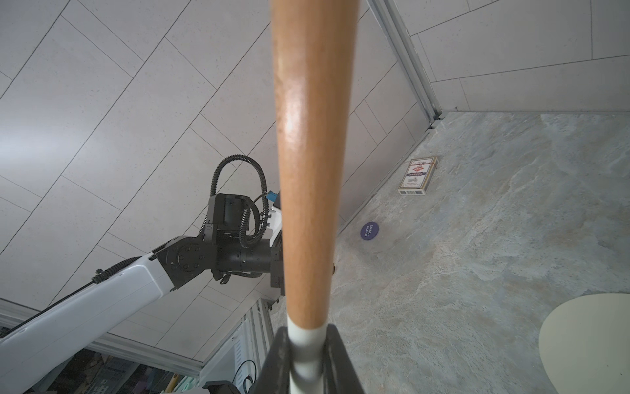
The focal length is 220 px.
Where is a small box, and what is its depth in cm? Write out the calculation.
Location: (421, 168)
Opposite edges: (410, 194), (425, 158)
Span in the image = sqrt((425 - 410)^2 + (194 - 158)^2) = 39 px
Physical span ≈ 9.2 cm
Depth = focal length * physical span / span in the image = 220 * 9.2 / 39 = 51.9 cm
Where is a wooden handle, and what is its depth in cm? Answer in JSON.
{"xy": [313, 26], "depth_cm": 3.6}
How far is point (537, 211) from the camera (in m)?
0.335
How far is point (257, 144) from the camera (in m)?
0.552
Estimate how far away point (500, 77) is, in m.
0.433
